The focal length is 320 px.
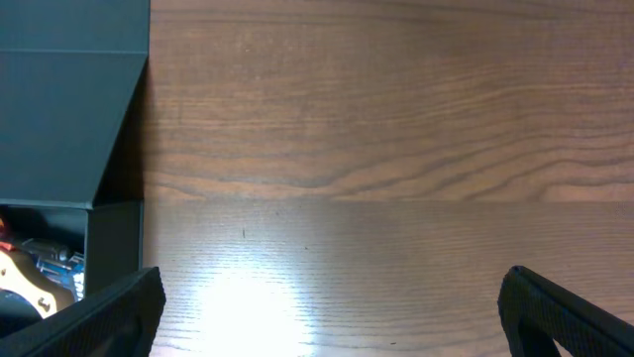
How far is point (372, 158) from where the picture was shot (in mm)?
351

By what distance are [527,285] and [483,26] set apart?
346 millimetres

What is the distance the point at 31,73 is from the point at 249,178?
0.269 metres

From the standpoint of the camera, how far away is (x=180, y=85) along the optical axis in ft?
1.186

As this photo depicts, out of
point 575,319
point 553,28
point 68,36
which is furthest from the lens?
point 68,36

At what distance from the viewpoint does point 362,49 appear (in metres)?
0.350

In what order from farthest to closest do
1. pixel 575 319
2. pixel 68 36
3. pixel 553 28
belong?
pixel 68 36 > pixel 553 28 > pixel 575 319

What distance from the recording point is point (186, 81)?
0.361 m

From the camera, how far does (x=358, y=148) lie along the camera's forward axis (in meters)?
0.352

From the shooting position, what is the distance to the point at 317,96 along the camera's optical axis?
35.3 cm

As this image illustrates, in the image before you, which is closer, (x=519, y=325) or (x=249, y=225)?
(x=519, y=325)

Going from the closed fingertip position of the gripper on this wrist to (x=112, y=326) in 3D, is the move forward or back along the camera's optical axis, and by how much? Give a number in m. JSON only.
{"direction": "back", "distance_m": 0.024}

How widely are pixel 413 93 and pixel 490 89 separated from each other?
8.2 cm

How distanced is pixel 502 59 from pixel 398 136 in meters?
0.137

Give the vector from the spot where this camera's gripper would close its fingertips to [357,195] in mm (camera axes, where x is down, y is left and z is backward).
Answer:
(-14, -47, -258)

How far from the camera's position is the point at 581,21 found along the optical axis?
0.336 m

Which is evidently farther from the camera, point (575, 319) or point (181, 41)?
point (181, 41)

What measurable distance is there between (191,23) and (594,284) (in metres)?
0.523

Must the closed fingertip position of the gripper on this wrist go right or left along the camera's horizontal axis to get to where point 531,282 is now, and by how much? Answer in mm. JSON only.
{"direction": "right", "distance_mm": 56}

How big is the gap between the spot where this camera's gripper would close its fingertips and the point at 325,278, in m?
0.273

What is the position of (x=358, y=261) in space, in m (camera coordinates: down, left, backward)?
(0.093, -0.048, -0.354)

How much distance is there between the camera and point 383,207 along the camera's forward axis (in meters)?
0.351

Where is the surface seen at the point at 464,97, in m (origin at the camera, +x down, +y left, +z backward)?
(-0.085, -0.161, -0.344)

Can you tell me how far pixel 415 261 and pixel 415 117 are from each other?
0.156 metres

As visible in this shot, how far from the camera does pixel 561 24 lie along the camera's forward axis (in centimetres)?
33.7

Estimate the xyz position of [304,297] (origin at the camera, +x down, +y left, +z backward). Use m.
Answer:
(0.134, 0.011, -0.358)

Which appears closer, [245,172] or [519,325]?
[519,325]
